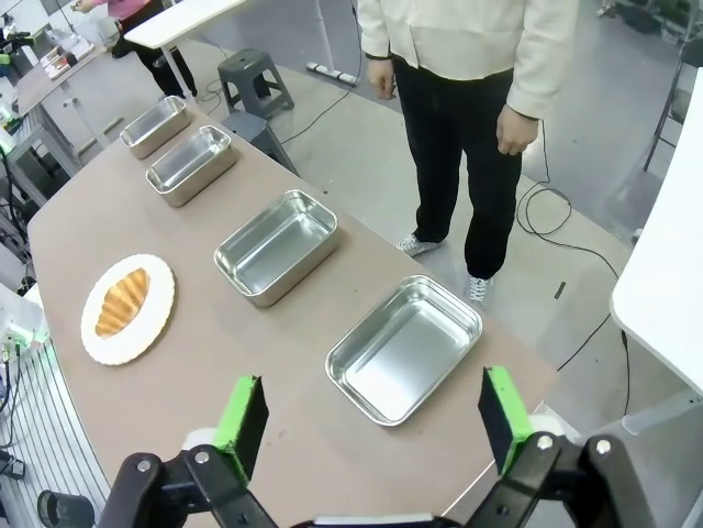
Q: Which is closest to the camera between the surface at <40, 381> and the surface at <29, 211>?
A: surface at <40, 381>
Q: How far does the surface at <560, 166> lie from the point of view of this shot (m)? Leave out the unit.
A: 1.78
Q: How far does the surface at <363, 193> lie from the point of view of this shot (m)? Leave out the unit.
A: 1.90
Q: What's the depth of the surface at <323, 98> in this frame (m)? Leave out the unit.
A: 2.39
